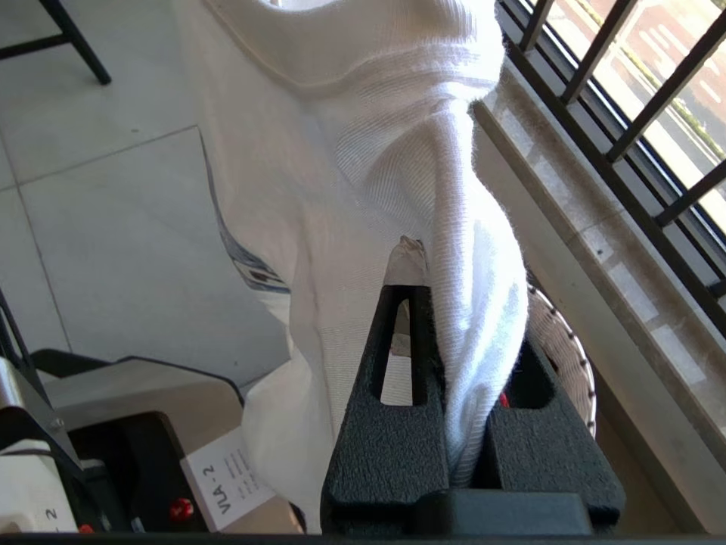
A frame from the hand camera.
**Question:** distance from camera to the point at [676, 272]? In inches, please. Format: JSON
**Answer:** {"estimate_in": 28.1}

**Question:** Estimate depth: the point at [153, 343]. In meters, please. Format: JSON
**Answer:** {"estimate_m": 0.974}

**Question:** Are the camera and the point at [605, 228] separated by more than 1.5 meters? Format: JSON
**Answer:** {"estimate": false}

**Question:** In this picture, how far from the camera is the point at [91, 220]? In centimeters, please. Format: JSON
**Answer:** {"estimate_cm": 108.5}

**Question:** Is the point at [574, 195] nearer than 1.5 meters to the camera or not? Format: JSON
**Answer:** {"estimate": true}

